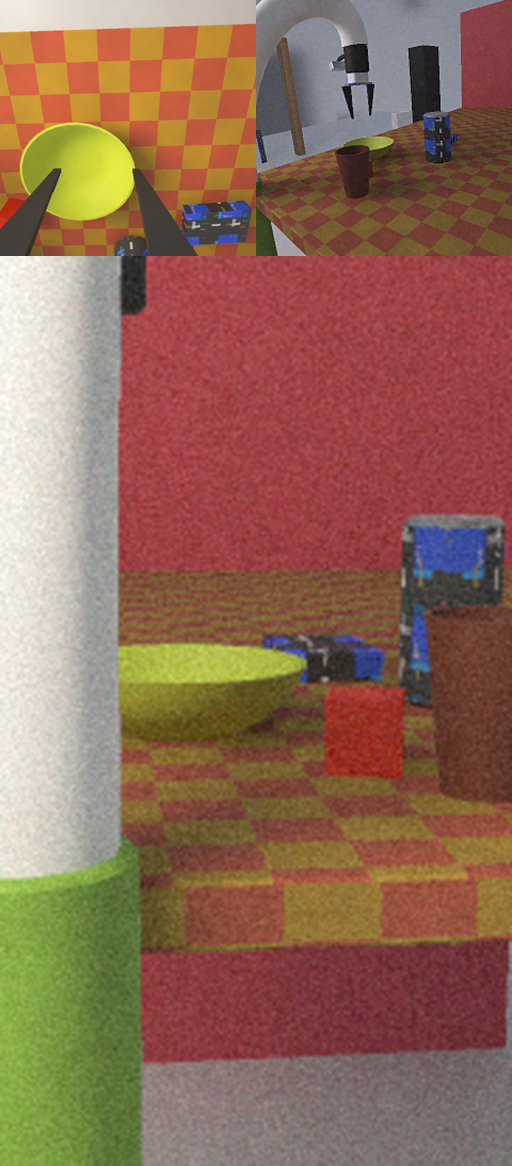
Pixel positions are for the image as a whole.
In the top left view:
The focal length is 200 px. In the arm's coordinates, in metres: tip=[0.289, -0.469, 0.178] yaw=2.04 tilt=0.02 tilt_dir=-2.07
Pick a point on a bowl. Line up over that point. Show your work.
Bowl: pixel (83, 170)
Where the gripper would land: (101, 133)
Error right in the image ≈ -0.028 m
Error up in the image ≈ -0.070 m
Image right, in the arm's axes = (cos(yaw), sin(yaw)) = (cos(2.04), sin(2.04)) = (-0.452, 0.892)
Image up, in the arm's axes = (-sin(yaw), cos(yaw)) = (-0.892, -0.452)
Move = error right × image right + error up × image up = -0.028 × (-0.452, 0.892) + (-0.070) × (-0.892, -0.452) = (0.075, 0.007) m
Target = tip + move = (0.289, -0.469) + (0.075, 0.007) = (0.364, -0.462) m
Length of the move = √(0.075² + 0.007²) = 0.075 m
Lined up already (within 0.02 m)? 0.075 ≥ 0.02, so no
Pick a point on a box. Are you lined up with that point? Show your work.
Box: pixel (216, 222)
Where the gripper would land: (101, 133)
Error right in the image ≈ 0.179 m
Error up in the image ≈ -0.153 m
Image right, in the arm's axes = (cos(yaw), sin(yaw)) = (cos(2.04), sin(2.04)) = (-0.452, 0.892)
Image up, in the arm's axes = (-sin(yaw), cos(yaw)) = (-0.892, -0.452)
Move = error right × image right + error up × image up = 0.179 × (-0.452, 0.892) + (-0.153) × (-0.892, -0.452) = (0.056, 0.229) m
Target = tip + move = (0.289, -0.469) + (0.056, 0.229) = (0.345, -0.240) m
Length of the move = √(0.056² + 0.229²) = 0.236 m
Lined up (within 0.02 m)? 0.236 ≥ 0.02, so no
